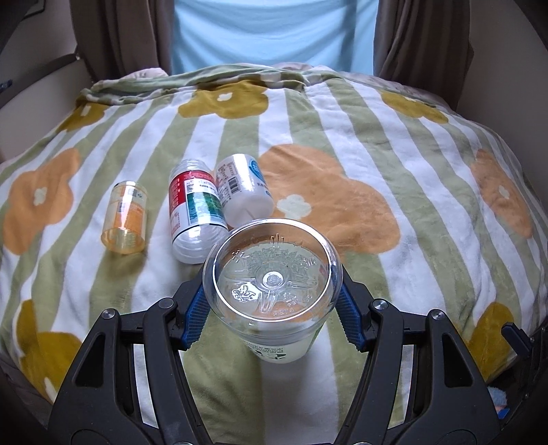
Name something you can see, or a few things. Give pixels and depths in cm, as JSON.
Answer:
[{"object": "red-and-green labelled bottle", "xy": [195, 211], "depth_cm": 19.2}, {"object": "white bottle", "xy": [243, 191], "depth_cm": 22.1}, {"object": "orange-tinted jar", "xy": [125, 217], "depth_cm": 20.0}, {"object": "cup", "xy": [272, 291], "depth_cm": 8.5}, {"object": "blanket", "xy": [393, 144], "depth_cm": 38.4}]

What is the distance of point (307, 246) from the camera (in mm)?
106

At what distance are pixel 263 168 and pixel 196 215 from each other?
0.170m

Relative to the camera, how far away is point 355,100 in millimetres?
469

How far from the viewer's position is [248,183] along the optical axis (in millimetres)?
228

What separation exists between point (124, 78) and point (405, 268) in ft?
3.342

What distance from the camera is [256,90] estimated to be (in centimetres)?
51.4

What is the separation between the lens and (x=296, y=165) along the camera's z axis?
13.15 inches

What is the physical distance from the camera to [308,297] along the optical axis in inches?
3.17

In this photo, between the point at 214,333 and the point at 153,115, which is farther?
the point at 153,115

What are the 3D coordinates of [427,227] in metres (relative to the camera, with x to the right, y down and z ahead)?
(0.215, 0.025, 0.240)

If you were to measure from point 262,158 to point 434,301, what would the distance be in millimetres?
326

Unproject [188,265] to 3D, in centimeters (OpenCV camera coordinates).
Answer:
(-9.4, 6.1, 21.3)

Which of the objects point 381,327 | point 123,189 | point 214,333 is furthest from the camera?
point 123,189

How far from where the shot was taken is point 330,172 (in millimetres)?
318

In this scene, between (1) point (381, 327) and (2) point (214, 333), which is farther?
(2) point (214, 333)

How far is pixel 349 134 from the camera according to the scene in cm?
39.7

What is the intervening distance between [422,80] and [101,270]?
1.413 metres
